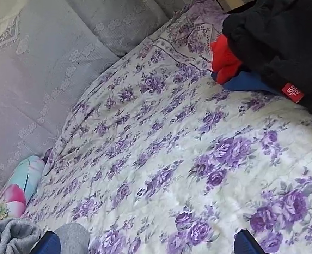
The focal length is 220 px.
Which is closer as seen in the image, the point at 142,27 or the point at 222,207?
the point at 222,207

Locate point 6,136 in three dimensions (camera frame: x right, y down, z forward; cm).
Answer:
(-70.5, 0.9, 86.7)

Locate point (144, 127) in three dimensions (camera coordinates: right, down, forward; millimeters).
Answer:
(-25, 1, 471)

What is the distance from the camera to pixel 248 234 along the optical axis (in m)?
0.091

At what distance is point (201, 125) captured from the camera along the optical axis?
286 millimetres

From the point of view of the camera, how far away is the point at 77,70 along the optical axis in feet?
2.592

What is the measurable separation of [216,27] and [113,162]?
0.463 metres

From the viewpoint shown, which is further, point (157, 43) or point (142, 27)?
point (142, 27)

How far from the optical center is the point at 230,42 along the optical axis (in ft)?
0.915

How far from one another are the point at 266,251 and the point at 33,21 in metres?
0.998

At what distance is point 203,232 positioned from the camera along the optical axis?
140mm

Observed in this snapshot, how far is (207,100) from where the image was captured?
334 mm

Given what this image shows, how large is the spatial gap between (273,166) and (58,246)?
15.0 cm

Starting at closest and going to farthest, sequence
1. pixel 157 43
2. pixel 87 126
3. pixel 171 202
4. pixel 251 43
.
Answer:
pixel 171 202, pixel 251 43, pixel 157 43, pixel 87 126

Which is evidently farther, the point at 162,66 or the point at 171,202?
the point at 162,66

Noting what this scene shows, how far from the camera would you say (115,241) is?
0.683ft

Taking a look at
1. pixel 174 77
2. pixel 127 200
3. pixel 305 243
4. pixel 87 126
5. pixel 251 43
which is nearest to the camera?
pixel 305 243

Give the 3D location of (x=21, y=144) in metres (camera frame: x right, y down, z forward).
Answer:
(-0.635, 0.054, 0.891)

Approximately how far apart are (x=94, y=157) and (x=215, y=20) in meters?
0.510

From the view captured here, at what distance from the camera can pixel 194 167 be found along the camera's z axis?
21.5cm

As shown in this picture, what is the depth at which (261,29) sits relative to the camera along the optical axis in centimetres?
22.0

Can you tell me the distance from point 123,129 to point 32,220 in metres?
0.384

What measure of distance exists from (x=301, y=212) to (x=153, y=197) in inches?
6.22
